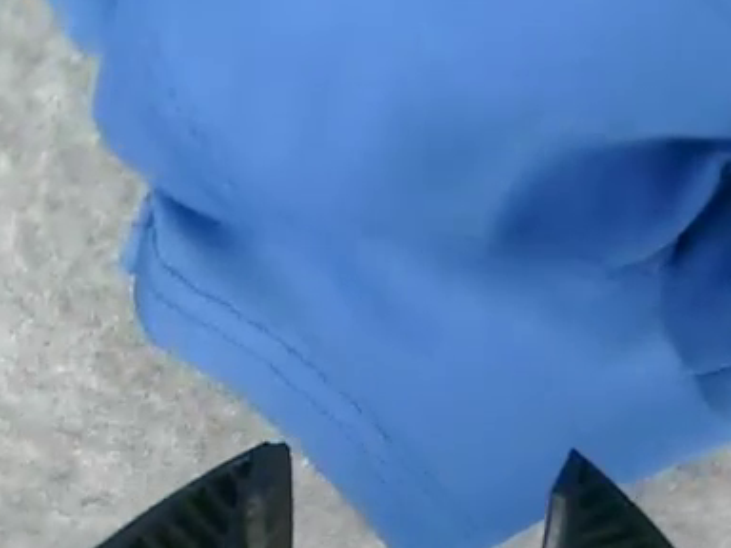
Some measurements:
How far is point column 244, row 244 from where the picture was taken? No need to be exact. Looks like 16 cm.
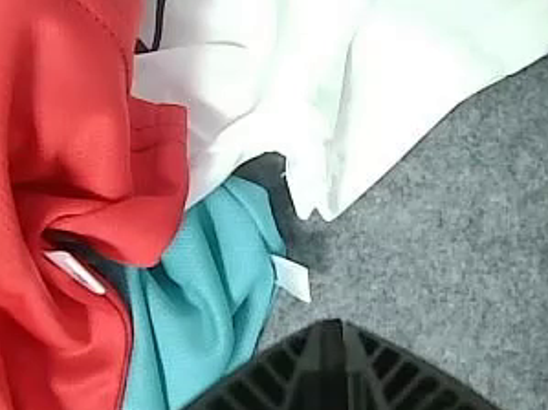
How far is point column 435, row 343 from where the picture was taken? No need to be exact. Looks like 23 cm.
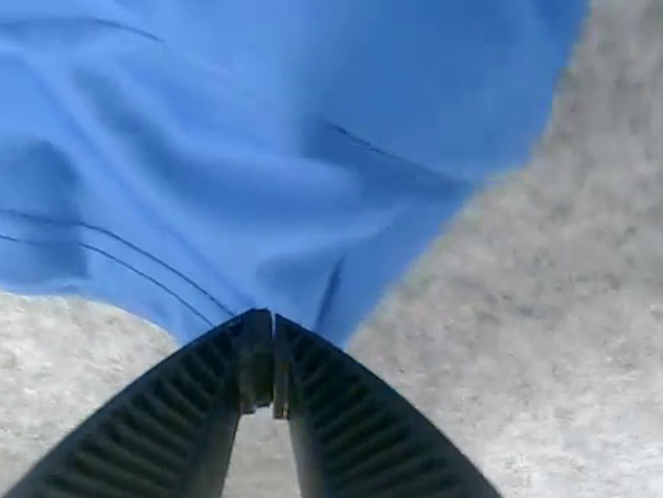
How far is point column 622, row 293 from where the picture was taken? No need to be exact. Looks like 15 cm.
